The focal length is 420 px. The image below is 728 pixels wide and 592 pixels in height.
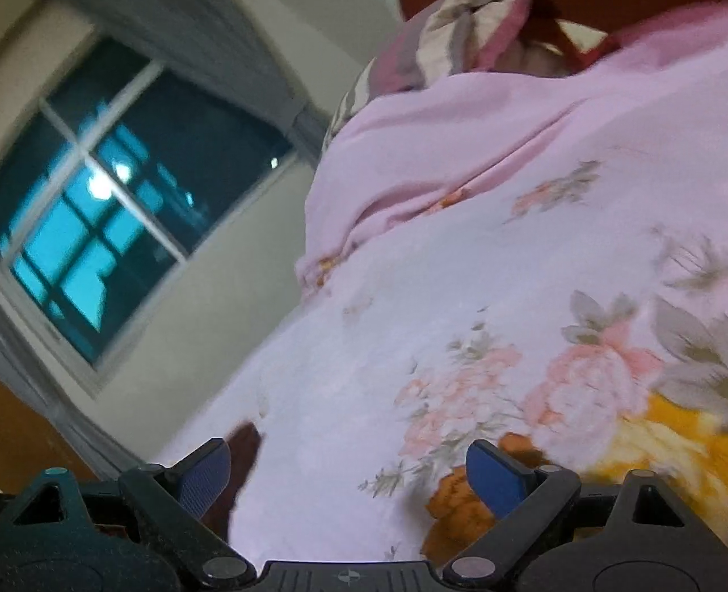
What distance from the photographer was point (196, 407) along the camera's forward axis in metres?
1.84

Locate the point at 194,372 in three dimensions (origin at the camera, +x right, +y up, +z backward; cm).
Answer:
(-78.9, -34.1, -183.5)

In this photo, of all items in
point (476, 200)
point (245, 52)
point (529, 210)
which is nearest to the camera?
point (529, 210)

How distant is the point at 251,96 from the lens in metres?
1.65

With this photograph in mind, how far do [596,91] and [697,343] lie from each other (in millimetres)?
450

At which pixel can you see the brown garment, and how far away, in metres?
(251, 445), 0.409 metres

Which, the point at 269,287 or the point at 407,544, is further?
the point at 269,287

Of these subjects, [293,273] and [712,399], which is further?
[293,273]

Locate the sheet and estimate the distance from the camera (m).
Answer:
(463, 292), 0.330 m

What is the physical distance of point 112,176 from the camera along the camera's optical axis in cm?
175.5

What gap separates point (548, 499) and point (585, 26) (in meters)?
0.82

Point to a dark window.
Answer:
[123, 196]

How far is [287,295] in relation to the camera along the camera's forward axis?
6.099 ft

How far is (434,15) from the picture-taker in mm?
598

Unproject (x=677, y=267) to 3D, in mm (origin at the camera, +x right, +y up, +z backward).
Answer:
(145, 18, -157)

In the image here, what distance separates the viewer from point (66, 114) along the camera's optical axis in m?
1.67

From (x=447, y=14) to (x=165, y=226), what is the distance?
1.63m

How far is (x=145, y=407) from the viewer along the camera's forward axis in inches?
71.54

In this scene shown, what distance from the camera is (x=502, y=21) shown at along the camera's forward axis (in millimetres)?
575

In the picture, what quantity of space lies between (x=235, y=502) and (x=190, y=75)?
74.25 inches
